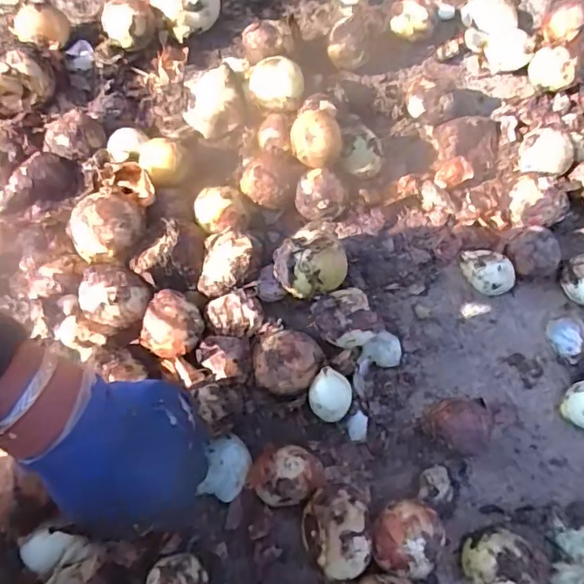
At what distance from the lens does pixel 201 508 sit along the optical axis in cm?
48.5

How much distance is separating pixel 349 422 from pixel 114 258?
0.269m

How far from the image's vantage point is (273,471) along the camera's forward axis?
1.523 ft

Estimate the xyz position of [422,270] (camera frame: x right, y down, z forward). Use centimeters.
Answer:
(13.7, -2.3, 56.1)

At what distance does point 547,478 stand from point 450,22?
1.791ft

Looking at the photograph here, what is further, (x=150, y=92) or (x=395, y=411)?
(x=150, y=92)

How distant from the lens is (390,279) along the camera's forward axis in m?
0.554

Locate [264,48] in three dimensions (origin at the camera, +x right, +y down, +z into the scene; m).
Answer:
(-0.030, -0.269, 0.590)

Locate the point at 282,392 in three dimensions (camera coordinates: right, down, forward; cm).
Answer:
(-0.8, 9.2, 49.7)

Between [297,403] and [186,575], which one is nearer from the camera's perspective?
[186,575]

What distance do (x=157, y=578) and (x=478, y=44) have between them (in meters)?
0.668

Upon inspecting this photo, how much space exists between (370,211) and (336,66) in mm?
195

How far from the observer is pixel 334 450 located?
496mm

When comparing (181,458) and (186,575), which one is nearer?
(181,458)

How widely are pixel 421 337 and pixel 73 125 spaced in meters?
0.407

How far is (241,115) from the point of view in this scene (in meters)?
0.589

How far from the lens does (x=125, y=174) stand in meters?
0.539

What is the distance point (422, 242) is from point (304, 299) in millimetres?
152

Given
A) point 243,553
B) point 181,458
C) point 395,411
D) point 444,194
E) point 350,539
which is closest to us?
point 181,458

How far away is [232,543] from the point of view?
47.6cm

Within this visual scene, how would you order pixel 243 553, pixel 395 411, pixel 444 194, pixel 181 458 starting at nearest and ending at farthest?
1. pixel 181 458
2. pixel 243 553
3. pixel 395 411
4. pixel 444 194

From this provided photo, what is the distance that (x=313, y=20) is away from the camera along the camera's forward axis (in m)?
0.666

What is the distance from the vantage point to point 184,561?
0.438 meters
